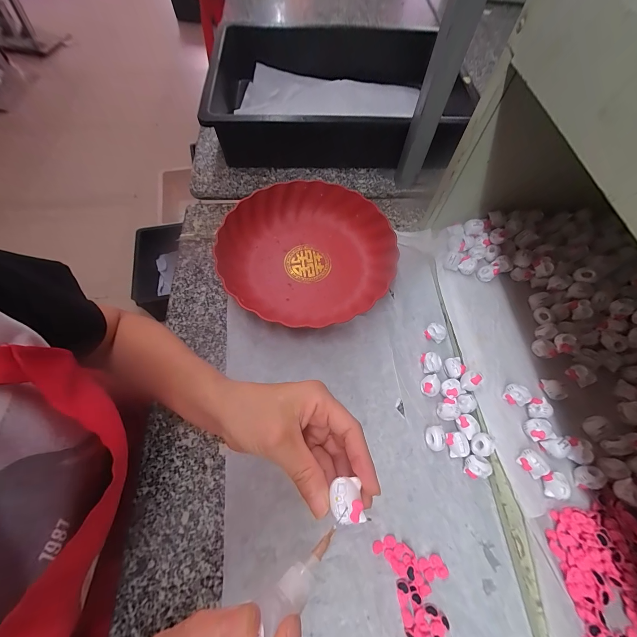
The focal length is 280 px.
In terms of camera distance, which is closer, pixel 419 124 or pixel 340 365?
pixel 340 365

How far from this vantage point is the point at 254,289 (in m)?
0.403

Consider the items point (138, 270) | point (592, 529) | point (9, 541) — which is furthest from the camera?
point (138, 270)

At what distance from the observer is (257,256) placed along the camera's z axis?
1.406 ft

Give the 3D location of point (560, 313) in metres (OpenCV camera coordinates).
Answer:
(0.314, -0.007, 0.363)

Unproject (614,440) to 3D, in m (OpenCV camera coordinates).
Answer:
(0.319, 0.131, 0.300)

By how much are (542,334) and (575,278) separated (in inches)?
3.50

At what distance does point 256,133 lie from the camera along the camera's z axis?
42.7 cm

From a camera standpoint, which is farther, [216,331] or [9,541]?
[216,331]

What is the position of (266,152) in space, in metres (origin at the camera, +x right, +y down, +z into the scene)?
(-0.087, -0.278, 0.468)

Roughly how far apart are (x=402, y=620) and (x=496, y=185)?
1.709 feet

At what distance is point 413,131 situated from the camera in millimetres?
428

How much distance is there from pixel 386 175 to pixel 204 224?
0.333 m

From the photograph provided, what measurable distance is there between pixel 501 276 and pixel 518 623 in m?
0.381

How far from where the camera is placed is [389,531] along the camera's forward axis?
285 millimetres

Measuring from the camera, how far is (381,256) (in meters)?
0.405

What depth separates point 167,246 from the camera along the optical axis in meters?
1.261

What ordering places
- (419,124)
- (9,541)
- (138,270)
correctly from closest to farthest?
(9,541) → (419,124) → (138,270)

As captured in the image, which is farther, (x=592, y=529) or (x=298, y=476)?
(x=592, y=529)

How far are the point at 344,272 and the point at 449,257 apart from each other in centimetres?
14.9

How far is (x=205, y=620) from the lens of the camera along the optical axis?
0.413 ft

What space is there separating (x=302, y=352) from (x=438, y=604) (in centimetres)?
28.0

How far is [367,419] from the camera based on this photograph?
1.088ft
